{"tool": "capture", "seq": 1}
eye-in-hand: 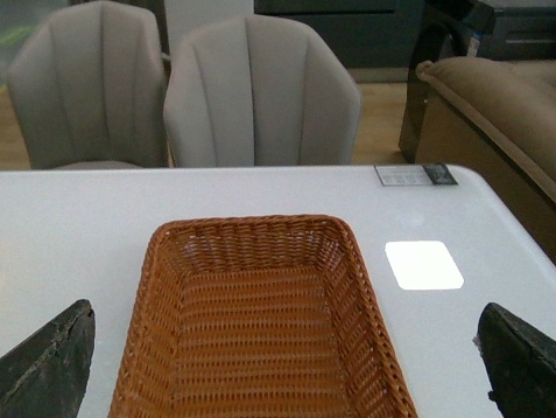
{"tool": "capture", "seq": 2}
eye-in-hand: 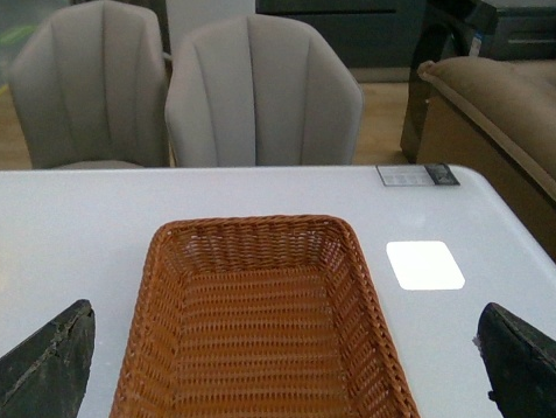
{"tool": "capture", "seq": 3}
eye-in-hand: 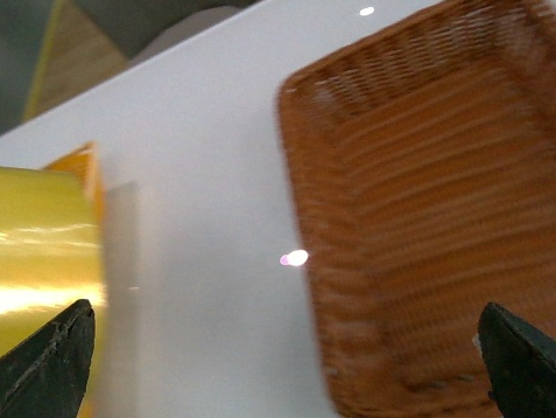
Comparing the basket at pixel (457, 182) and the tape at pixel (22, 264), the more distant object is the basket.
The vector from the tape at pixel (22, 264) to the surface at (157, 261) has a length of 369 millimetres.
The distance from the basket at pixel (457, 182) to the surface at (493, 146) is 45 millimetres.
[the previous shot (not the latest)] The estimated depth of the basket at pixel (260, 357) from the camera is 485 millimetres.
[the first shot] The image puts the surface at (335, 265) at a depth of 573 millimetres.
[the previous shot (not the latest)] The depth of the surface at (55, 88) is 1322 millimetres.
